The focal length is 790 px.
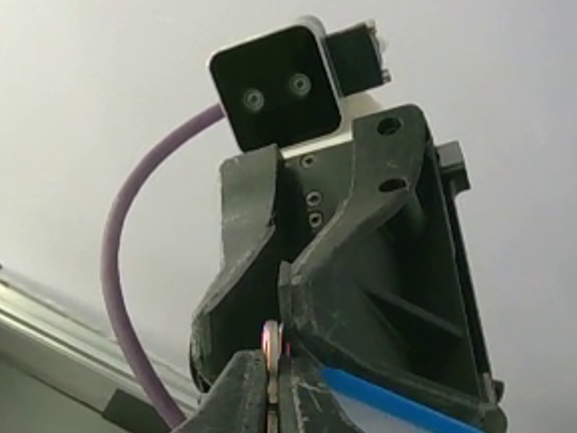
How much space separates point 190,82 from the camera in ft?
2.282

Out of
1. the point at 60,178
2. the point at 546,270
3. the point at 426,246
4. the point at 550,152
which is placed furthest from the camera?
the point at 60,178

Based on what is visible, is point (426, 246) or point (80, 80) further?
point (80, 80)

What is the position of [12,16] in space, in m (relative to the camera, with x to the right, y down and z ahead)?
(-0.252, -0.182, 0.729)

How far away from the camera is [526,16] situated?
58.5 cm

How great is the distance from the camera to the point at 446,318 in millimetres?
223

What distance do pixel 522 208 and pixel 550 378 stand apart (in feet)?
0.565

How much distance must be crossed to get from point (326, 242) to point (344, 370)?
1.39 inches

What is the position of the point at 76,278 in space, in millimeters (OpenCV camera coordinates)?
(-227, 67, 842)

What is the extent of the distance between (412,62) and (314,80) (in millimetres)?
356

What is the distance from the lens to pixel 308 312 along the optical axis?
15.8cm

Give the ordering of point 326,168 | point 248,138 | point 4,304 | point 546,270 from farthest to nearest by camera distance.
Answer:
1. point 4,304
2. point 546,270
3. point 248,138
4. point 326,168

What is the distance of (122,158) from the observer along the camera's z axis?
2.471 ft

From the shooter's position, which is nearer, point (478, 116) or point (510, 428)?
point (478, 116)

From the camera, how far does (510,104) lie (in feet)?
2.018

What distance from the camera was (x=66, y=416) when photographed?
3.276 metres

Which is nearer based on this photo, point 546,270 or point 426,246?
point 426,246

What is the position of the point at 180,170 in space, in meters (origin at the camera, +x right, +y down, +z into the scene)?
(-0.099, -0.042, 0.732)

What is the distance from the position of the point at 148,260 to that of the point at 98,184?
0.294ft

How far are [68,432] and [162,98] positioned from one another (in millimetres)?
2804

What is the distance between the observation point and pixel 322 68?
0.941ft

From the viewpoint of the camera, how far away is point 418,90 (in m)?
0.634

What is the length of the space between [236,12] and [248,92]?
38.1 cm
